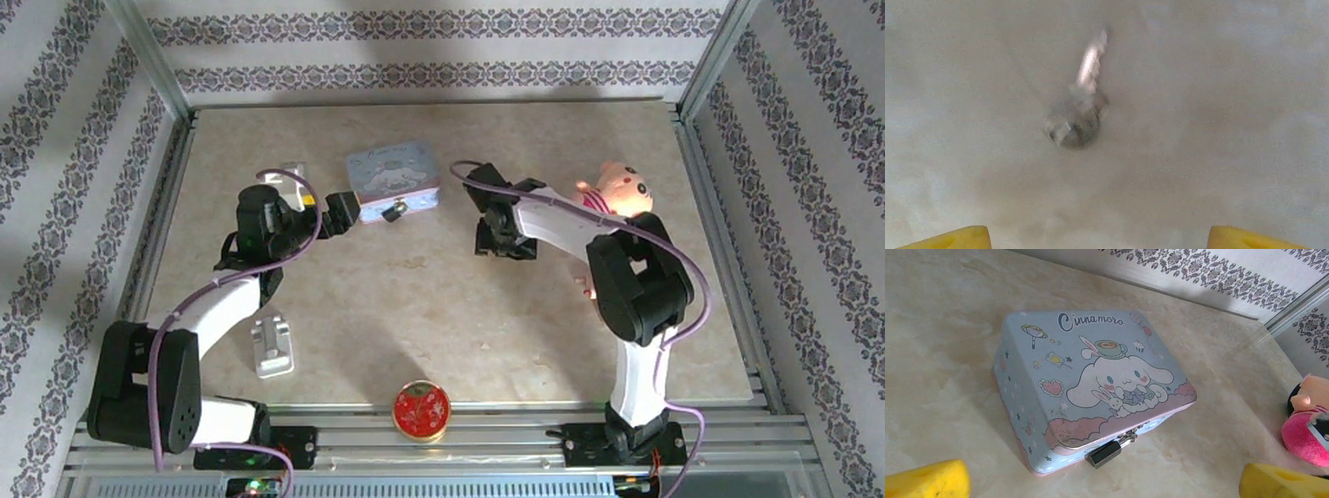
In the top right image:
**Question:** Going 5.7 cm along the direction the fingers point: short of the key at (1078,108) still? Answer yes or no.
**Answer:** No

